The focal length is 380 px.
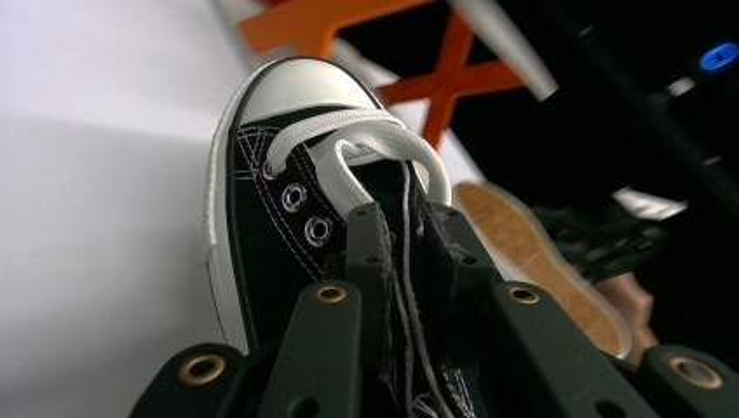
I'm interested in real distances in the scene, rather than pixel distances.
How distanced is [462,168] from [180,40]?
48.5 cm

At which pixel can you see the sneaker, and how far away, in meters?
(279,164), 0.135 meters

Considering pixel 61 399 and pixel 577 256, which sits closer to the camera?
pixel 61 399

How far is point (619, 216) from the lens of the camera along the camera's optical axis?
47.1cm

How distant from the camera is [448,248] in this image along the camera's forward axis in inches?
3.34

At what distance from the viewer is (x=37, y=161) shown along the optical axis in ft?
0.550

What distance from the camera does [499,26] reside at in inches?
9.60

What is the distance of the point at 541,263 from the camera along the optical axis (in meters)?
0.413

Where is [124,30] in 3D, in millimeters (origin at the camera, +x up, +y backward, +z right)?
(124, -259, -169)

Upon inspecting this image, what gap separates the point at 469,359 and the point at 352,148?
3.52 inches

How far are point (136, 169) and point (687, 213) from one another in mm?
1434

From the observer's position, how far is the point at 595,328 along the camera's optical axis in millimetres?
384

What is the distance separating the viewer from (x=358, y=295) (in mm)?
72

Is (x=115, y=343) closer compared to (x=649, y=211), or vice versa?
(x=115, y=343)

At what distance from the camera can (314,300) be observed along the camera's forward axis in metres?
0.070

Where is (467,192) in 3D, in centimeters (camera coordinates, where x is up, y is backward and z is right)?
(2.1, -47.1, 12.2)

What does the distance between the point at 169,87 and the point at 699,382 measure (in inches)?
11.58

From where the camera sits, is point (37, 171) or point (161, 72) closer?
point (37, 171)
